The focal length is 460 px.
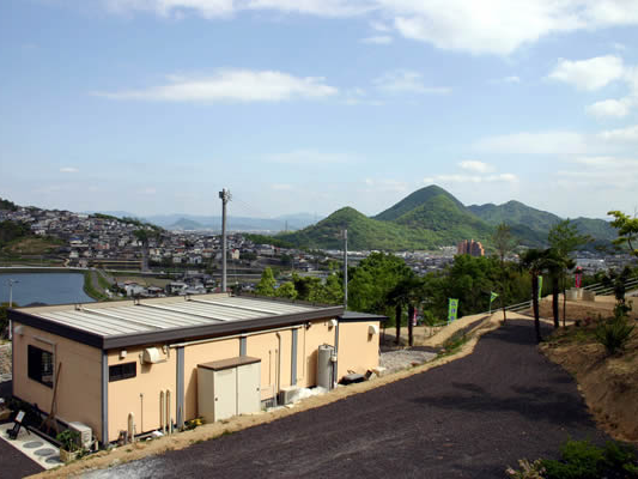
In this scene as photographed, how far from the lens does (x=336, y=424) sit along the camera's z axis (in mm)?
9430

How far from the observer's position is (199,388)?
11365 millimetres

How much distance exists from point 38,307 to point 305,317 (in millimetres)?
8542

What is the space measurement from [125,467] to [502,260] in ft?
157

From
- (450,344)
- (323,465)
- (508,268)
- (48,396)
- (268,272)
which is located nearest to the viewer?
(323,465)

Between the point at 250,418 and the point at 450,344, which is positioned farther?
the point at 450,344

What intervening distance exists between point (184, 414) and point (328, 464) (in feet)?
16.8

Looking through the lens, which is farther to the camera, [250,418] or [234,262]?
[234,262]

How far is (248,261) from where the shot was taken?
7826 centimetres

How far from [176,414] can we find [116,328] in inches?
104

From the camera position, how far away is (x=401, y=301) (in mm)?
26359

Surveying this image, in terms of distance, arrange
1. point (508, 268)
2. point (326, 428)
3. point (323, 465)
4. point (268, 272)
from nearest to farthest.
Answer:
point (323, 465), point (326, 428), point (268, 272), point (508, 268)

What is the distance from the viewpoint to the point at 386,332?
1260 inches

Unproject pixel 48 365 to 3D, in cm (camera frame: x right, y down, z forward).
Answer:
(-706, 330, 1168)

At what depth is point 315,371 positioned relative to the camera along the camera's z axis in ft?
48.7

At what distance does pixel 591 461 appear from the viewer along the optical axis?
261 inches

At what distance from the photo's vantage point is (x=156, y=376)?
10765 mm

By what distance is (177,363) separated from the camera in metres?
11.2

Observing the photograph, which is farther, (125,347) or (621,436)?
(125,347)

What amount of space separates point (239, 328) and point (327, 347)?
3672 millimetres

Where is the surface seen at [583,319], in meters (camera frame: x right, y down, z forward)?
(12.81, 3.87, 22.56)

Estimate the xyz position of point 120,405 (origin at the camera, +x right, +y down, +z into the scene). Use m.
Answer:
(-4.46, 3.72, 10.09)

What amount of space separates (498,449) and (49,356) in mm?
10812
